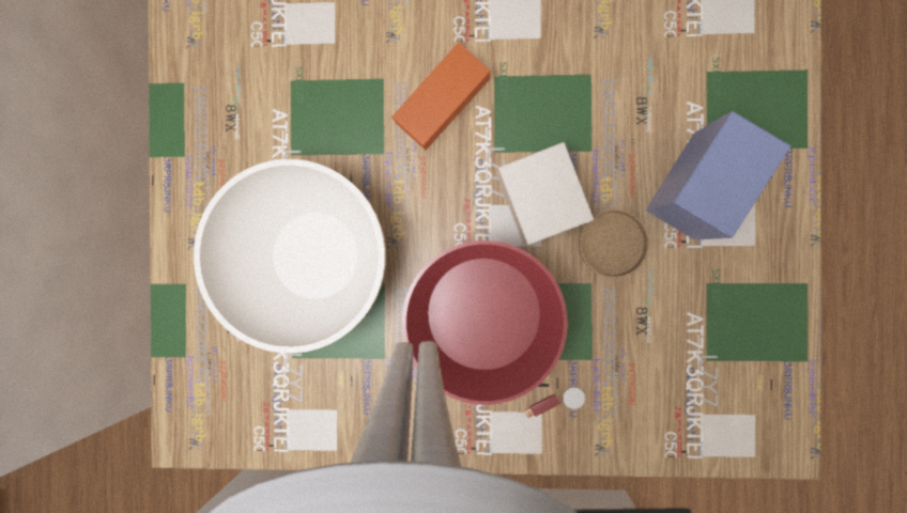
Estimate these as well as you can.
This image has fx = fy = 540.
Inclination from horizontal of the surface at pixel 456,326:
0°
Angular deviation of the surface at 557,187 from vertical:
90°
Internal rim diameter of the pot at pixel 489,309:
5.4 in
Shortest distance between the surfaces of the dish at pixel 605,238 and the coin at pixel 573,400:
4.5 in
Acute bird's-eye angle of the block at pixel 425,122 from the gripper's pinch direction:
47°
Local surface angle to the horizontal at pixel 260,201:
61°
